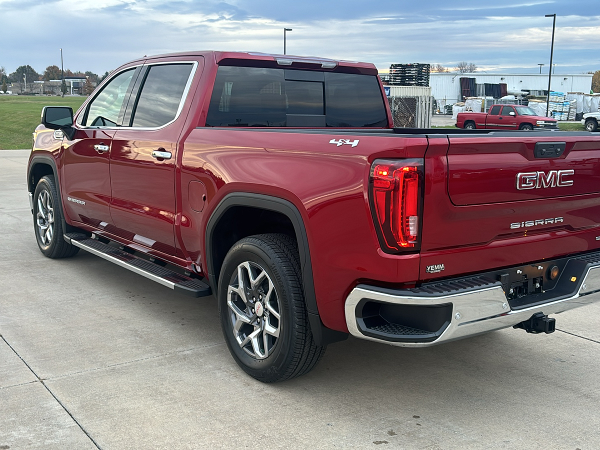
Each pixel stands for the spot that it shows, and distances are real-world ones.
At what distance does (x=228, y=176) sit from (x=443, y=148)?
1.44 m

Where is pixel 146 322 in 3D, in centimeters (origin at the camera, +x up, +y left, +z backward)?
(-74, 116, -499)

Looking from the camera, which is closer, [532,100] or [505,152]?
[505,152]

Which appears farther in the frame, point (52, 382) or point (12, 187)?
point (12, 187)

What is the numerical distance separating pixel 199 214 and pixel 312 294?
118cm

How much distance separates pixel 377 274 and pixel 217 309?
262 centimetres

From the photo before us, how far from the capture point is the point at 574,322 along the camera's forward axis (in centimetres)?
516

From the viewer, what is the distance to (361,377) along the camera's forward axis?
4069mm

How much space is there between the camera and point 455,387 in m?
3.93

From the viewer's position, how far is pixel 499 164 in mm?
3211

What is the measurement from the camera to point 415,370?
4.19 m

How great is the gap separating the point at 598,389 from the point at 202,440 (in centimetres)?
238

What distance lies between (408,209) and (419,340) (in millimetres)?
619

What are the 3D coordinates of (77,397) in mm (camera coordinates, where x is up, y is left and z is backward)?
(-958, 1239, -3665)

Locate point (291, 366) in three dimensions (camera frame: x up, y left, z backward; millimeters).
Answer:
(-792, 46, -3663)

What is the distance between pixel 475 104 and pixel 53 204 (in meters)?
44.7

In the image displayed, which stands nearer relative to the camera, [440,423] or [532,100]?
[440,423]

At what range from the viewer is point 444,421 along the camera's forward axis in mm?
3474

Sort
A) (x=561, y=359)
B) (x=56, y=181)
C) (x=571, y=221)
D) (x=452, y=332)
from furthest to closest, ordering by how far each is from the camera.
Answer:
1. (x=56, y=181)
2. (x=561, y=359)
3. (x=571, y=221)
4. (x=452, y=332)

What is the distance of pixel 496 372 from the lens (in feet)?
13.7

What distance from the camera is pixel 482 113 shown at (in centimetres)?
3377

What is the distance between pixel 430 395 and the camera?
3.81 m

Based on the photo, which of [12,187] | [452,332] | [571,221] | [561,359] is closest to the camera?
[452,332]
